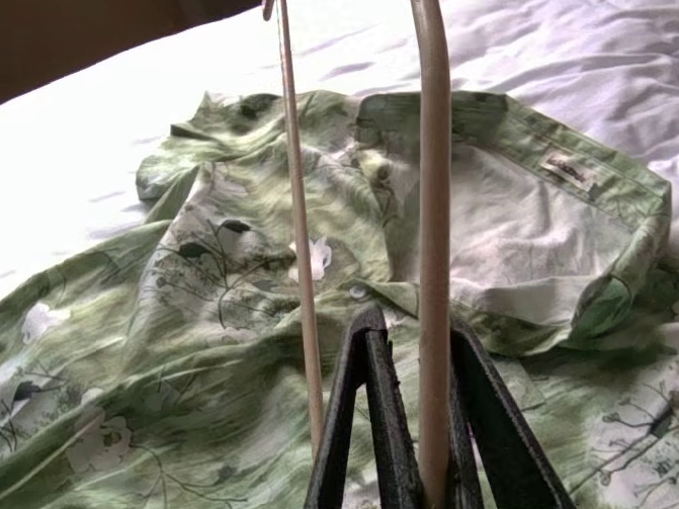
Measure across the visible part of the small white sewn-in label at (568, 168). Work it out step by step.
Real size: about 5.0 cm
Edges: (545, 155), (596, 184)
Size in pixels = sqrt((596 - 545)^2 + (184 - 155)^2) = 59 px
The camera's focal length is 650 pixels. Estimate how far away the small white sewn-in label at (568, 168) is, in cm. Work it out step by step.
Distance = focal length * real size / size in pixels = 650 * 5.0 / 59 = 55.1 cm
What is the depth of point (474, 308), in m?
0.443
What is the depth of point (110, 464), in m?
0.424
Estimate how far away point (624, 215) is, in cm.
49.4
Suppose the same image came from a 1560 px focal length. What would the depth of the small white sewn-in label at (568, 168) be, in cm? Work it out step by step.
Distance = focal length * real size / size in pixels = 1560 * 5.0 / 59 = 132.2 cm
